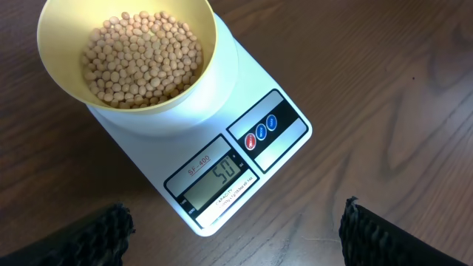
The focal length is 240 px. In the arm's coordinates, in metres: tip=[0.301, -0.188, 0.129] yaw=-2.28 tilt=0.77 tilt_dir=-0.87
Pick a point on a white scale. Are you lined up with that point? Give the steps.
White scale: at (220, 141)
Where the gripper would land if lowered vertically: (216, 212)
Gap right in the image ~ 0.002 m
Gap up in the image ~ 0.062 m
Image right, in the arm's axes = (cos(yaw), sin(yaw)) = (cos(-2.28), sin(-2.28)) = (-0.651, -0.759)
Image up, in the arm's axes = (-sin(yaw), cos(yaw)) = (0.759, -0.651)
Move = gap right * image right + gap up * image up = 0.002 * (-0.651, -0.759) + 0.062 * (0.759, -0.651) = (0.046, -0.042) m
Goal = tip + move = (0.301, -0.188) + (0.046, -0.042) = (0.347, -0.230) m
Distance to move = sqrt(0.046**2 + (-0.042)**2) = 0.062 m
Lined up (within 0.02 m)? 0.062 >= 0.02, so no
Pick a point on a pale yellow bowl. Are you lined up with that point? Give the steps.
Pale yellow bowl: at (69, 18)
Where the gripper would land if lowered vertically: (216, 212)
Gap right in the image ~ -0.113 m
Gap up in the image ~ 0.132 m
Image right, in the arm's axes = (cos(yaw), sin(yaw)) = (cos(-2.28), sin(-2.28)) = (-0.651, -0.759)
Image up, in the arm's axes = (-sin(yaw), cos(yaw)) = (0.759, -0.651)
Move = gap right * image right + gap up * image up = -0.113 * (-0.651, -0.759) + 0.132 * (0.759, -0.651) = (0.174, 0.000) m
Goal = tip + move = (0.301, -0.188) + (0.174, 0.000) = (0.475, -0.188) m
Distance to move = sqrt(0.174**2 + 0.000**2) = 0.174 m
Lined up (within 0.02 m)? 0.174 >= 0.02, so no
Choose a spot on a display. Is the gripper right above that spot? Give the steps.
Display: at (224, 172)
Where the gripper would land if lowered vertically: (216, 212)
Gap right in the image ~ 0.006 m
Gap up in the image ~ 0.034 m
Image right, in the arm's axes = (cos(yaw), sin(yaw)) = (cos(-2.28), sin(-2.28)) = (-0.651, -0.759)
Image up, in the arm's axes = (-sin(yaw), cos(yaw)) = (0.759, -0.651)
Move = gap right * image right + gap up * image up = 0.006 * (-0.651, -0.759) + 0.034 * (0.759, -0.651) = (0.022, -0.027) m
Goal = tip + move = (0.301, -0.188) + (0.022, -0.027) = (0.323, -0.215) m
Distance to move = sqrt(0.022**2 + (-0.027)**2) = 0.035 m
Lined up (within 0.02 m)? 0.035 >= 0.02, so no
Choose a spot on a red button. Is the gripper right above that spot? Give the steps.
Red button: at (250, 139)
Where the gripper would land if lowered vertically: (216, 212)
Gap right in the image ~ 0.030 m
Gap up in the image ~ 0.067 m
Image right, in the arm's axes = (cos(yaw), sin(yaw)) = (cos(-2.28), sin(-2.28)) = (-0.651, -0.759)
Image up, in the arm's axes = (-sin(yaw), cos(yaw)) = (0.759, -0.651)
Move = gap right * image right + gap up * image up = 0.030 * (-0.651, -0.759) + 0.067 * (0.759, -0.651) = (0.031, -0.066) m
Goal = tip + move = (0.301, -0.188) + (0.031, -0.066) = (0.332, -0.254) m
Distance to move = sqrt(0.031**2 + (-0.066)**2) = 0.073 m
Lined up (within 0.02 m)? 0.073 >= 0.02, so no
